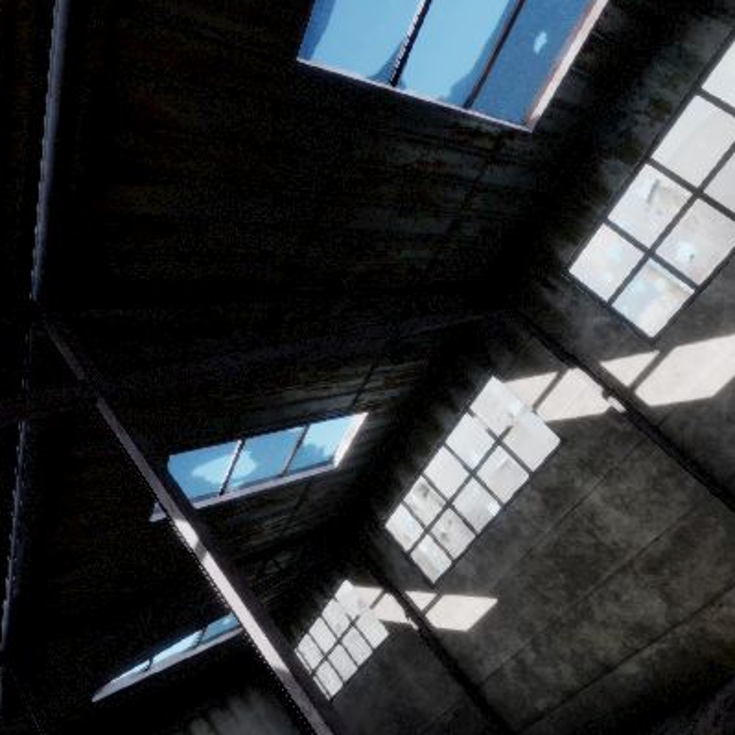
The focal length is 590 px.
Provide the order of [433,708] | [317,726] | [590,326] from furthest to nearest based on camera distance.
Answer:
[433,708] → [590,326] → [317,726]

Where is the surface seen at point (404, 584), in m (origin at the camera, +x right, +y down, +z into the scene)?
(0.98, 5.63, 14.89)

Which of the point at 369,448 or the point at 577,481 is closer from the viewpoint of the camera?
the point at 577,481

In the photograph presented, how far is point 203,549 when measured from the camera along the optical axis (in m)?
4.87

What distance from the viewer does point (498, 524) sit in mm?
12576

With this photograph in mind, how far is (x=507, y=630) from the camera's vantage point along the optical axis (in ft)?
42.4

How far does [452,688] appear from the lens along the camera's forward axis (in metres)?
14.4

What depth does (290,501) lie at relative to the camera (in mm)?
13430

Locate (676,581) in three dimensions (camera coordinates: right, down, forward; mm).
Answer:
(5552, 3836, 10174)

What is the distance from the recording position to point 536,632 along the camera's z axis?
12383mm

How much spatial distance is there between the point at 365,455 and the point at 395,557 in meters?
3.00

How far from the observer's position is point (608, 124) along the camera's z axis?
31.9 feet

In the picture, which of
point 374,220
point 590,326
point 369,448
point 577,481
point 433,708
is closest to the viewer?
point 374,220

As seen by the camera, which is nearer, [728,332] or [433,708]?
[728,332]

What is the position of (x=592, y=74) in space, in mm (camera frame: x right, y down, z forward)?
(3386, -4357, 8965)

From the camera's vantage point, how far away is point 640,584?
34.9 ft

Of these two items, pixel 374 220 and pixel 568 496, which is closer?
pixel 374 220

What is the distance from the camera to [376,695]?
54.1ft

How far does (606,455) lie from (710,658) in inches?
155

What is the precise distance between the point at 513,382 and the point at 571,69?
5.54 metres

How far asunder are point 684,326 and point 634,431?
201 cm

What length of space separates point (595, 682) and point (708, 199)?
9407 millimetres

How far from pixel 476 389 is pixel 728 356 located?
187 inches
